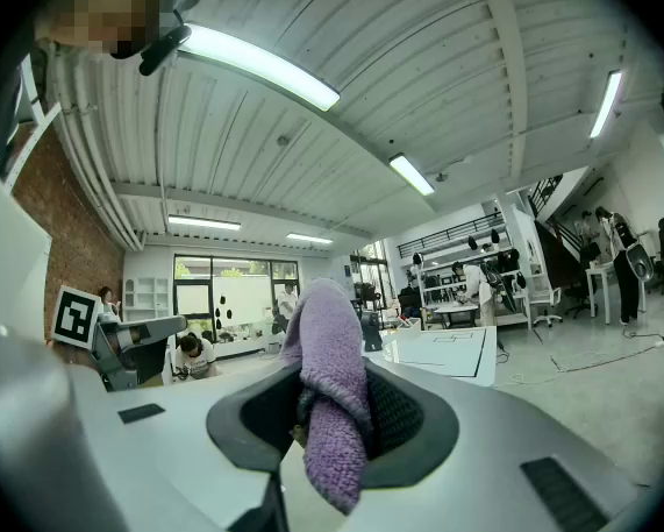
Compute the depth of the spot at pixel <373, 234> in camera coordinates. Give it in m. A rough figure will do.
4.9 m
At what distance from the camera does the spot at pixel <300, 200> appear? Give it in m. A rough figure will do.
3.1 m
Along the viewing direction, how far away is the spot at pixel <416, 212>? Give it in m. A rough figure will do.
3.9 m
Camera-to-spot at pixel <195, 221> range? Give it in m. A rough figure will do.
2.4 m
Pick the nearer of the spot at pixel <288, 211> and the spot at pixel <380, 213>.
the spot at pixel <288, 211>
